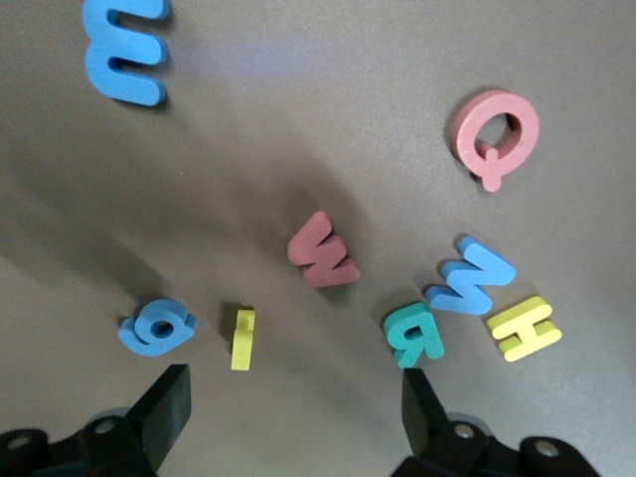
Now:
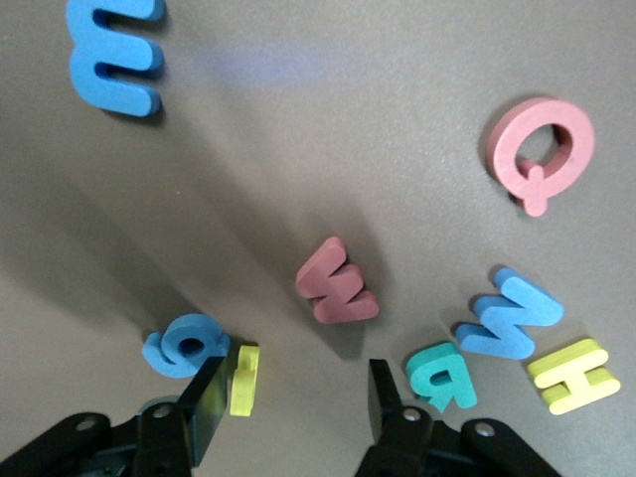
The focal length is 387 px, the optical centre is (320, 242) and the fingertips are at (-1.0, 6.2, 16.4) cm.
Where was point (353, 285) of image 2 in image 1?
[337, 254]
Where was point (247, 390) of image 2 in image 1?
[246, 347]
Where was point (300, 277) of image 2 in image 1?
[291, 247]
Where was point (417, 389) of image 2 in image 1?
[394, 343]
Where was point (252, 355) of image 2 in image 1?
[249, 317]
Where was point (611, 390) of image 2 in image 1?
[554, 338]
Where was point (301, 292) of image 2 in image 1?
[292, 260]
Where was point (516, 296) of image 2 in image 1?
[476, 260]
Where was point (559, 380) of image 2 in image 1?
[513, 331]
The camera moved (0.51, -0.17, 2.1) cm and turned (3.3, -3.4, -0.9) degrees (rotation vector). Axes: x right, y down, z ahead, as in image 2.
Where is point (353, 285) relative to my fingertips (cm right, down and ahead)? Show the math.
Same point in image 1: (337, 254)
Lens distortion: small
Without the rotation = (337, 254) rotated by (-3.3, 3.4, 0.9) degrees = (360, 277)
Parallax in y = 277 − 285 = -8 px, too small to triangulate
Estimated depth ≈ 14.7 cm
Right of the camera = (x − centre x) × depth / focal length = (353 − 320) × 14.7 / 387 = 1.3 cm
Down from the camera = (y − centre y) × depth / focal length = (285 − 242) × 14.7 / 387 = 1.6 cm
Offset = (right, down, depth) − fingertips = (1.3, 1.6, 14.7) − (-1.0, 6.2, 16.4) = (2.3, -4.6, -1.7) cm
Would closing now pinch that exact spot? no
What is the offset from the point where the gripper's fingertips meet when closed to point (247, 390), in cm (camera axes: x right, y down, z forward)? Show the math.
Same point in image 1: (246, 347)
Lens distortion: small
Without the rotation = (246, 347) rotated by (-3.3, 3.4, 0.9) degrees = (267, 369)
Parallax in y = 369 − 390 = -21 px
Pixels from centre = 369 − 242 = 127 px
Depth = (focal length × move down − pixels from centre × move ahead) / parallax = (387 × (-0.17) − 127 × 2.1) / (-21) = (-65.79 − 266.7) / (-21) = -332.49 / (-21) = 15.8 cm
Right of the camera = (x − centre x) × depth / focal length = (247 − 320) × 15.8 / 387 = -3.0 cm
Down from the camera = (y − centre y) × depth / focal length = (390 − 242) × 15.8 / 387 = 6.0 cm
Offset = (right, down, depth) − fingertips = (-3.0, 6.0, 15.8) − (-1.0, 6.2, 16.4) = (-2.0, -0.2, -0.6) cm
Would closing now pinch that exact spot? maybe
